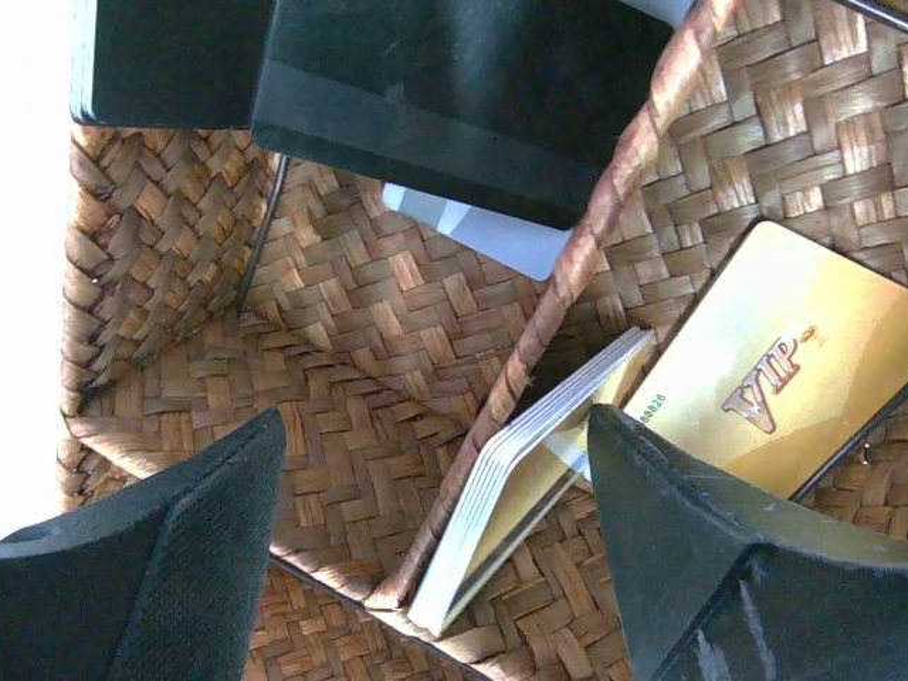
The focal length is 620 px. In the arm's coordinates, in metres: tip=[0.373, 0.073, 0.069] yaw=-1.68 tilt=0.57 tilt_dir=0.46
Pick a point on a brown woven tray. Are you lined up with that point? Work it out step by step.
Brown woven tray: pixel (844, 135)
Where the gripper would land: (493, 341)
Offset right in the image ≈ 0.083 m
Offset up in the image ≈ 0.065 m
Image right, in the arm's axes = (cos(yaw), sin(yaw)) = (cos(-1.68), sin(-1.68)) = (-0.109, -0.994)
Image up, in the arm's axes = (-sin(yaw), cos(yaw)) = (0.994, -0.109)
Move = offset right · image right + offset up · image up = 0.083 · (-0.109, -0.994) + 0.065 · (0.994, -0.109) = (0.056, -0.090) m
New position = tip + move = (0.373, 0.073) + (0.056, -0.090) = (0.429, -0.017) m
Distance to move = √(0.056² + (-0.090)²) = 0.106 m
Lined up (within 0.02 m)? 0.106 ≥ 0.02, so no
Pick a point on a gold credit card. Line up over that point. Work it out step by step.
Gold credit card: pixel (807, 336)
Where the gripper would land: (493, 341)
Offset right in the image ≈ 0.086 m
Offset up in the image ≈ 0.014 m
Image right, in the arm's axes = (cos(yaw), sin(yaw)) = (cos(-1.68), sin(-1.68)) = (-0.109, -0.994)
Image up, in the arm's axes = (-sin(yaw), cos(yaw)) = (0.994, -0.109)
Move = offset right · image right + offset up · image up = 0.086 · (-0.109, -0.994) + 0.014 · (0.994, -0.109) = (0.005, -0.087) m
New position = tip + move = (0.373, 0.073) + (0.005, -0.087) = (0.378, -0.014) m
Distance to move = √(0.005² + (-0.087)²) = 0.087 m
Lined up already (within 0.02 m)? 0.087 ≥ 0.02, so no
